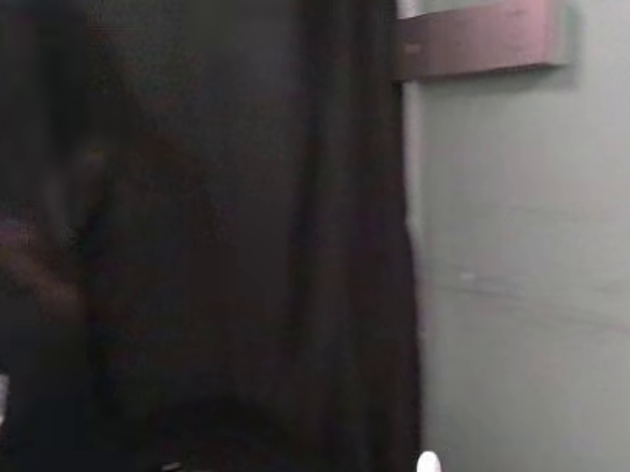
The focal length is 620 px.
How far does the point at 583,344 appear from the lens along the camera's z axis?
0.779 metres

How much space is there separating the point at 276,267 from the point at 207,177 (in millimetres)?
168

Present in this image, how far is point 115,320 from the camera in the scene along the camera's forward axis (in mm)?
881

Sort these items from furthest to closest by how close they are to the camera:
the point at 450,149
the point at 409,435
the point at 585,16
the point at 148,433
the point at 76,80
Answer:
the point at 409,435, the point at 450,149, the point at 148,433, the point at 76,80, the point at 585,16

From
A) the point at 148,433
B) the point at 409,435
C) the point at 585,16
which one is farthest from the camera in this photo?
the point at 409,435

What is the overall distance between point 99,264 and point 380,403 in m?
0.479

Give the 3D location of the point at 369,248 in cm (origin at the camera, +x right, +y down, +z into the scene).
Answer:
(8.6, 2.0, 96.3)

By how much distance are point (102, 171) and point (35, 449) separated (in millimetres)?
376

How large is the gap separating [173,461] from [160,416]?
144mm

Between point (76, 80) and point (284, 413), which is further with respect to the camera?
point (284, 413)

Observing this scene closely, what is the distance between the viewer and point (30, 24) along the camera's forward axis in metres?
0.768

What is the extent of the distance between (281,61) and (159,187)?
9.67 inches

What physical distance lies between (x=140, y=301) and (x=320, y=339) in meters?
0.279

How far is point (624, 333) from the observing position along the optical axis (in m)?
0.732

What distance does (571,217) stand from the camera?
0.774m

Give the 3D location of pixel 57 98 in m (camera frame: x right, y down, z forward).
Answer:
(-0.309, -0.165, 0.794)

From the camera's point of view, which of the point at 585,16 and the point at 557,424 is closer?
the point at 585,16

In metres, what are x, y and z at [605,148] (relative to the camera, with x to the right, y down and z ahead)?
(0.355, -0.108, 0.726)

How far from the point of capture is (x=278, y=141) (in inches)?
36.17

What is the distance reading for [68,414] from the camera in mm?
871

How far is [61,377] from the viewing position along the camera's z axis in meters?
0.860

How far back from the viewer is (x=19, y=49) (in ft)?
2.517

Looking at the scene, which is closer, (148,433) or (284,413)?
(148,433)
